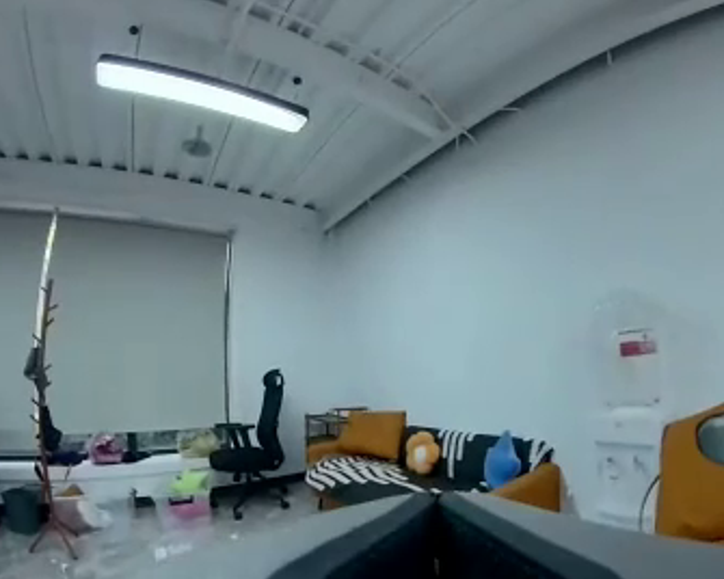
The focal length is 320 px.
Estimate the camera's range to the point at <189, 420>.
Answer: 108.3 inches
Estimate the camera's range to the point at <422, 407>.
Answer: 85.8 inches
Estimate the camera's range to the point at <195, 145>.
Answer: 80.1 inches
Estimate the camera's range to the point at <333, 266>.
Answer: 141.5 inches
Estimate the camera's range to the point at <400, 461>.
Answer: 82.8 inches
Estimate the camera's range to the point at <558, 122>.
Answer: 62.4 inches
